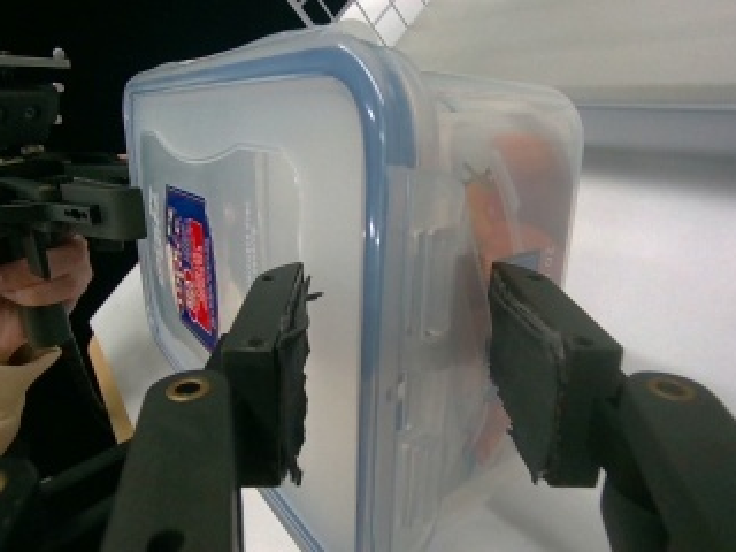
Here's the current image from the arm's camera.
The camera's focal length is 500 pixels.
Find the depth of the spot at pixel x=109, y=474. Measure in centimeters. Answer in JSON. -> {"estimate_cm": 6.3}
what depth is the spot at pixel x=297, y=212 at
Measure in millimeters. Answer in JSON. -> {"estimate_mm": 121}
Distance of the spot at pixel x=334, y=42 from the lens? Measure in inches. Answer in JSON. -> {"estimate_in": 3.5}
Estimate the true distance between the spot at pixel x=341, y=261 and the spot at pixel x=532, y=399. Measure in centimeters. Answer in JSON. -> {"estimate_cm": 4.3}
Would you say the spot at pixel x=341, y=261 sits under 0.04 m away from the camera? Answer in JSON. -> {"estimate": false}
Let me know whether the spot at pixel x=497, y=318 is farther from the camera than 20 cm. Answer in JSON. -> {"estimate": false}
